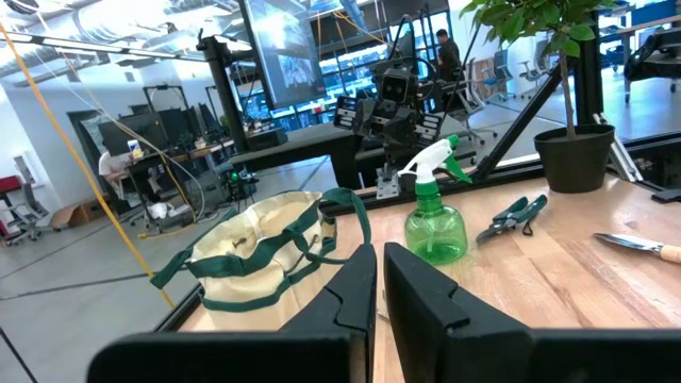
[request] Would the spot at pixel (284,32) be more than 1.9 feet from the camera in this shot?
[reply] yes
[request] What's the camera's distance to the spot at pixel (109,103)? Tell me briefly.
[reply] Roughly 16.8 feet.
[request] the depth at the spot at pixel (321,93)? Answer in a sentence.
[reply] Its depth is about 5.1 feet.
[request] Need depth of the spot at pixel (96,25) from the camera. Tell me briefly.
[reply] 13.8 feet or so.
[request] How far does the spot at pixel (291,212) lie from the point of view of this shot? Answer in a sentence.
[reply] That's 1.5 feet.
[request] Is the spot at pixel (571,305) out past 2 feet from the camera?
[reply] no
